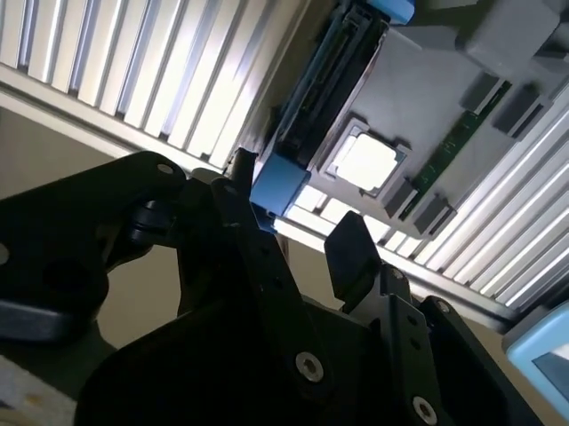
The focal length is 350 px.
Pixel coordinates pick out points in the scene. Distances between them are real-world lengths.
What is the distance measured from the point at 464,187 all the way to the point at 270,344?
1.047 feet

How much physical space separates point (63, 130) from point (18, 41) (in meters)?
0.07

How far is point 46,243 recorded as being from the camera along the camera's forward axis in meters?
0.07

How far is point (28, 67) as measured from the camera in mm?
287

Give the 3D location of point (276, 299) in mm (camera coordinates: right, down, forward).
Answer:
(-1, 19, 77)

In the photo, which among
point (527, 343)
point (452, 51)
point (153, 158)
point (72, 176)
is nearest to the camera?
point (72, 176)

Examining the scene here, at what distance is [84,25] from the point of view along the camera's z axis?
0.882 feet

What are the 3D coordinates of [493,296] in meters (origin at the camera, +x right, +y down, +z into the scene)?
(0.245, 0.100, 0.405)

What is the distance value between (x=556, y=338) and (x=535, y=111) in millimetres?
261

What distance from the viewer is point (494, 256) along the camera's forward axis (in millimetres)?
376

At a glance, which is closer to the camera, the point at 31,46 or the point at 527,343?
the point at 31,46

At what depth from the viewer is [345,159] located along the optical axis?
29.8cm

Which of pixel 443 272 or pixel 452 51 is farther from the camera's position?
pixel 443 272

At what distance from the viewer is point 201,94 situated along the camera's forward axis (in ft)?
0.96

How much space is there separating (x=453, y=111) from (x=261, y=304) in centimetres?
28.0

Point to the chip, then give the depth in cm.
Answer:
(366, 163), 30.0 cm

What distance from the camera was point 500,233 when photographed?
0.36 metres

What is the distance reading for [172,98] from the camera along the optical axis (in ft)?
0.97
